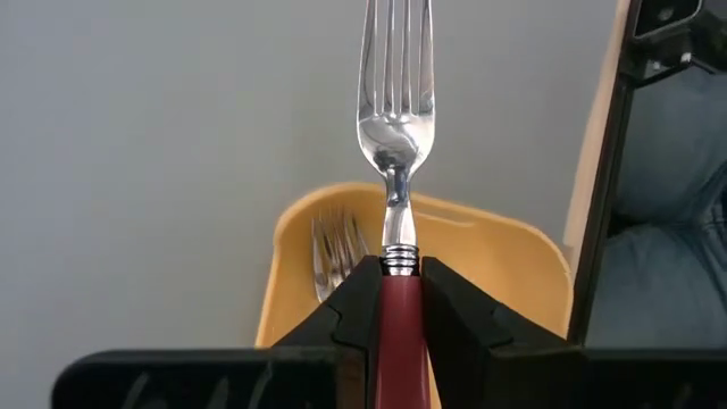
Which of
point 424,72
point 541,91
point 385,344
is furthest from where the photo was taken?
point 541,91

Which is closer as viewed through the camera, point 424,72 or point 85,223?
point 424,72

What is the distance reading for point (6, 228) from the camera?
0.18 m

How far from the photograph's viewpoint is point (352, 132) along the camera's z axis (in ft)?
0.74

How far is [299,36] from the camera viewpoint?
0.716 feet

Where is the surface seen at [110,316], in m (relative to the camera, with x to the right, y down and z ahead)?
(-0.135, 0.057, 0.191)

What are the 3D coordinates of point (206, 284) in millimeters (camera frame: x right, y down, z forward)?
(-89, 43, 204)

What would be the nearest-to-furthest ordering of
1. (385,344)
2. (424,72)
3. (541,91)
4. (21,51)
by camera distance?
(385,344)
(424,72)
(21,51)
(541,91)

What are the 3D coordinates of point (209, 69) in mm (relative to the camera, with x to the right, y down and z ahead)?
(-88, -77, 205)

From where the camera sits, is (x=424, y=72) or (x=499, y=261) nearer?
(x=424, y=72)

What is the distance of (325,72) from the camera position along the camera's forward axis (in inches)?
8.75

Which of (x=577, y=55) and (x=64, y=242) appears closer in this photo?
(x=64, y=242)

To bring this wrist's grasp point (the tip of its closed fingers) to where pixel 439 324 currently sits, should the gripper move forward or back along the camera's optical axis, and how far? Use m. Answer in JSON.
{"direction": "back", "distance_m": 0.027}

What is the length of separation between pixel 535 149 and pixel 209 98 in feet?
0.72

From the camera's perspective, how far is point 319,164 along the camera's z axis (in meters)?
0.22

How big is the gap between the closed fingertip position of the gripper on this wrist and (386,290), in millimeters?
17

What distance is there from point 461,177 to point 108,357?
0.23 m

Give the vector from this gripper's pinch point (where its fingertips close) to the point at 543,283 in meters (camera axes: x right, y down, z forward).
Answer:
(0.079, 0.019, 0.074)

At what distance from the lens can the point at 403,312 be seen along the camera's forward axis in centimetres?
9.1

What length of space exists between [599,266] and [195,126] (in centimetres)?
29.6

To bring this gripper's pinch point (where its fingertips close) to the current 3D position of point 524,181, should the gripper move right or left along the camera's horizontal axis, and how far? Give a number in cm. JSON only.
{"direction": "right", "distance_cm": 10.3}

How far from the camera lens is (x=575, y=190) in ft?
0.91

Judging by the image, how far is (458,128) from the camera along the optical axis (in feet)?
0.81

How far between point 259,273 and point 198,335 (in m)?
0.05

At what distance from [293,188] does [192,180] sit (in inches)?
2.18

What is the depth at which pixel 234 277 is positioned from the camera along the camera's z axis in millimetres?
208

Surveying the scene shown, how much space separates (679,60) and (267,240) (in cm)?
32.7
